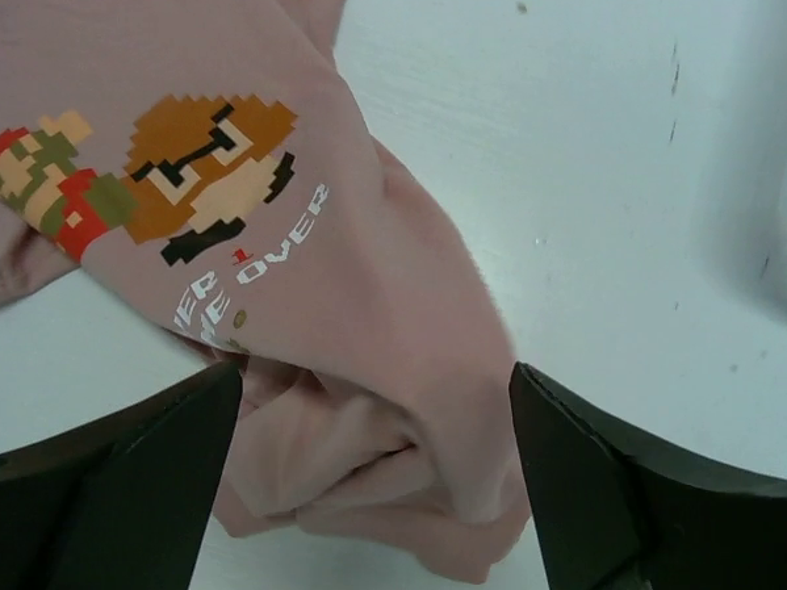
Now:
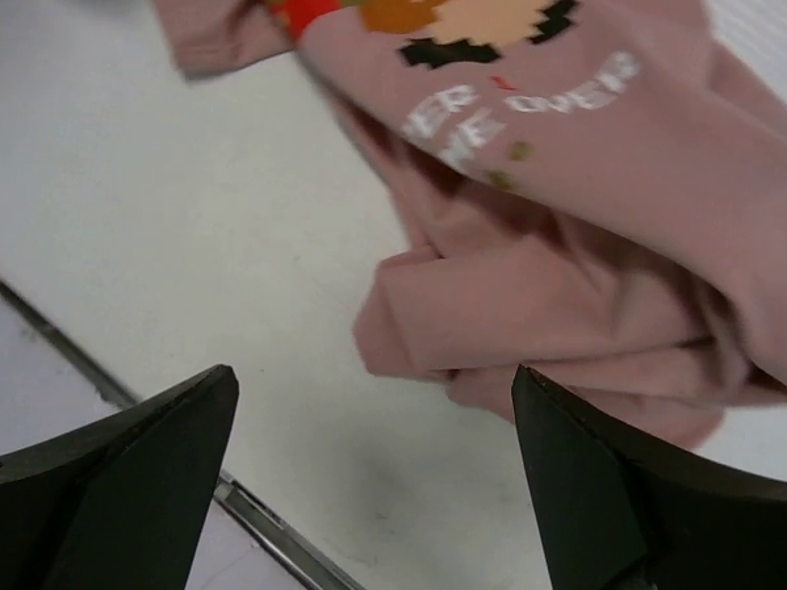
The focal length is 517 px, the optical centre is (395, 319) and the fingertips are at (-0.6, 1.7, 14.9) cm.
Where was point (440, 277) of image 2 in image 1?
[243, 437]
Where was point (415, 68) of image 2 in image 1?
[175, 266]
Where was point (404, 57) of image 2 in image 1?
[164, 259]
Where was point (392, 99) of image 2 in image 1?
[162, 299]
